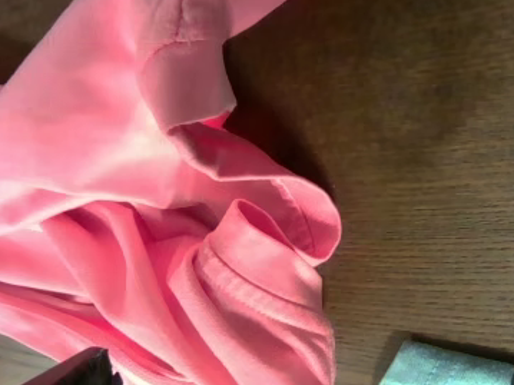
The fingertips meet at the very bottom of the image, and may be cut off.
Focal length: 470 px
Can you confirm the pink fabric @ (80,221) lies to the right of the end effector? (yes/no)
No.
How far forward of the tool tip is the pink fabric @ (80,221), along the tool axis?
7.8 centimeters.
